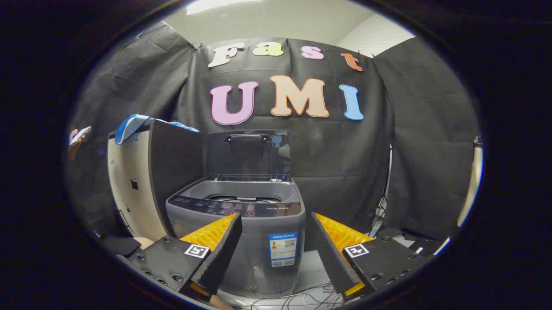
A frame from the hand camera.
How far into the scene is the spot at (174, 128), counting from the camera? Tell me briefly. Approximately 12.8 inches.
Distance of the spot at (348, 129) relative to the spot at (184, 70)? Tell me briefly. Approximately 48.0 inches.
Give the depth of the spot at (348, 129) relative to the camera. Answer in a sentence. It's 29.5 inches away.
